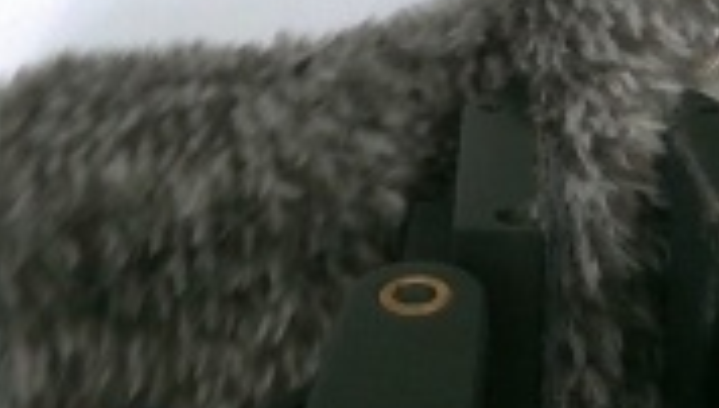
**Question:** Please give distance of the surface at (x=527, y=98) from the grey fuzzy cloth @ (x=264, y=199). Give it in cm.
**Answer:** ~3.4 cm

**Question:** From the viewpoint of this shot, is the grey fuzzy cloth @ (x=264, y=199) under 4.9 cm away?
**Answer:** No

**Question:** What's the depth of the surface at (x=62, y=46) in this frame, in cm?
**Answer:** ~16.7 cm

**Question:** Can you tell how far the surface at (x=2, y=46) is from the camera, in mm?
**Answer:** ~167 mm

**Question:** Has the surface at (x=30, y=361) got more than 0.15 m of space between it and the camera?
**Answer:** No

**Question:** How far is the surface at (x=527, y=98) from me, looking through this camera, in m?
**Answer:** ~0.097 m

